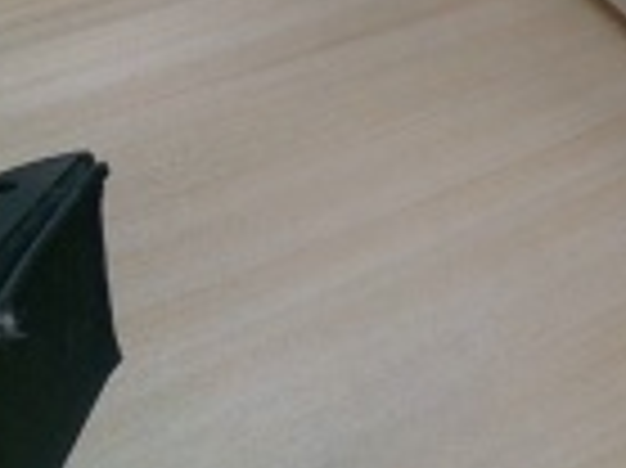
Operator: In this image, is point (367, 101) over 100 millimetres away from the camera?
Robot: Yes.
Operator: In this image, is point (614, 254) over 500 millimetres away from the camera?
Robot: No.
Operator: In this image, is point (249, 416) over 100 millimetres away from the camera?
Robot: Yes.
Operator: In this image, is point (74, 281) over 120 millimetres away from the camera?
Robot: No.
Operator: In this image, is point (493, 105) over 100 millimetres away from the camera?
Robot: Yes.
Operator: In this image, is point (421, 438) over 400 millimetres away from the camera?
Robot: No.
